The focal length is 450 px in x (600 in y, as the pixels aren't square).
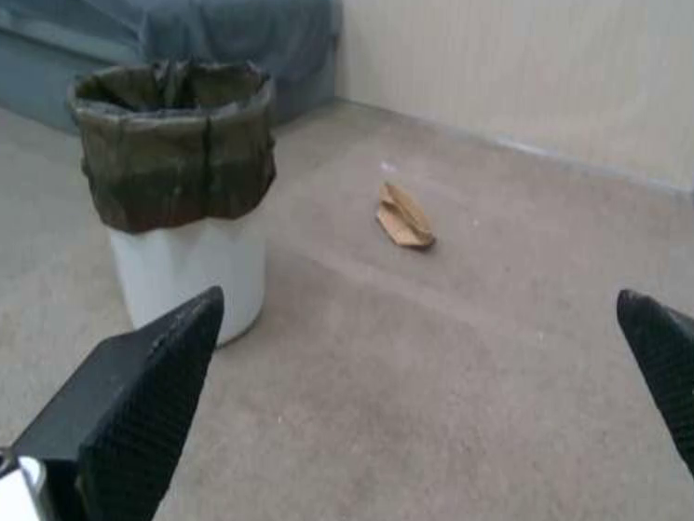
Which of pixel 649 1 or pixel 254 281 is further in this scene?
pixel 649 1

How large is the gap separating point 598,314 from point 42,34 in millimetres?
1379

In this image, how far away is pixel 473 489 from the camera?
1.607 ft

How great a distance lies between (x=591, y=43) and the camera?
4.329ft

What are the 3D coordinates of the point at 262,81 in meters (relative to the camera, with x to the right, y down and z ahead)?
(-0.116, -0.185, 0.645)

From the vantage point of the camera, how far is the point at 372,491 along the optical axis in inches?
19.03

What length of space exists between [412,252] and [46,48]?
1043mm

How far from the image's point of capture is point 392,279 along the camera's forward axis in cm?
81.9

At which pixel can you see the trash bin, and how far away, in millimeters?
(179, 191), 564 millimeters

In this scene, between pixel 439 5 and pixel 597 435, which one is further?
pixel 439 5

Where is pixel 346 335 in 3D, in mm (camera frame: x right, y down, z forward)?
(0, 86, 686)

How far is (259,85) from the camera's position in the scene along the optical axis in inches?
25.53

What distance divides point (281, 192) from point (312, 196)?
72 millimetres

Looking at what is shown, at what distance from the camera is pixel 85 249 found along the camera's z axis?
0.833 m

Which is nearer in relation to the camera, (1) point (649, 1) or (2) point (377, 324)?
(2) point (377, 324)

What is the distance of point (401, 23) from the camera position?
1580 millimetres

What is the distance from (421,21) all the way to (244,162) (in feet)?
3.797

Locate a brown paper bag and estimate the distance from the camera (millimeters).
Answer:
(405, 217), 991 millimeters

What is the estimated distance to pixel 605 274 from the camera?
0.890 m
